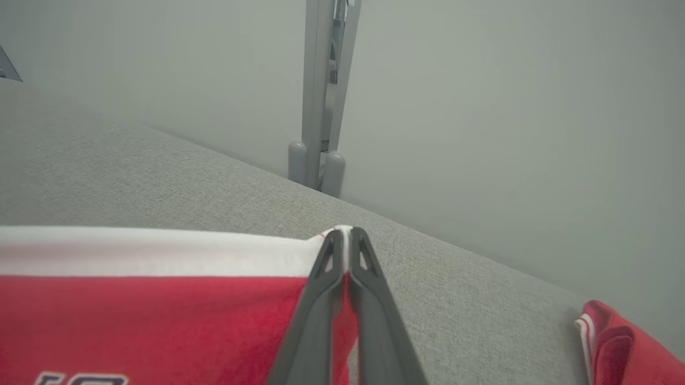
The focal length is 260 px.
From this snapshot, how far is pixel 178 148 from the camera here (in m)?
0.247

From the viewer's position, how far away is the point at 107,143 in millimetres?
236

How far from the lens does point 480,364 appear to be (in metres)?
0.152

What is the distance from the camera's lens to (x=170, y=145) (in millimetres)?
248

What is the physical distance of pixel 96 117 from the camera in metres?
0.267

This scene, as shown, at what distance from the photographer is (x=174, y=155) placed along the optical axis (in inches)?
9.40

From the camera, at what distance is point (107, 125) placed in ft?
0.850

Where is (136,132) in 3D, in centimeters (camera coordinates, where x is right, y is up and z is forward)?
(-20.4, 8.1, 25.6)

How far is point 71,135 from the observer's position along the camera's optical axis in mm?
237

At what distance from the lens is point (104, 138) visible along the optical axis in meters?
0.242
